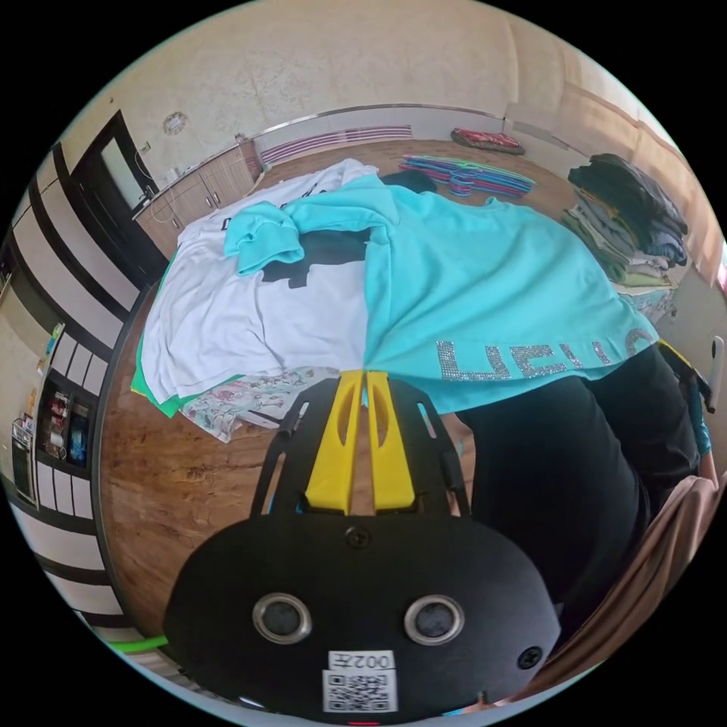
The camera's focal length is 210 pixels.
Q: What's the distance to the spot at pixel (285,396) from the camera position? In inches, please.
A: 20.1 in
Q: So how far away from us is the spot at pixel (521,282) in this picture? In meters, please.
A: 0.278 m
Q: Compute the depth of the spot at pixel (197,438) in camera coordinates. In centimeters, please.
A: 93.0 cm
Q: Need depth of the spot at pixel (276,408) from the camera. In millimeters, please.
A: 544 mm
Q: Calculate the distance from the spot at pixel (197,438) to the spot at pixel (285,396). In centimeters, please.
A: 90.3 cm
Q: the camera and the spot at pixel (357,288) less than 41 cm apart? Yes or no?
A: yes
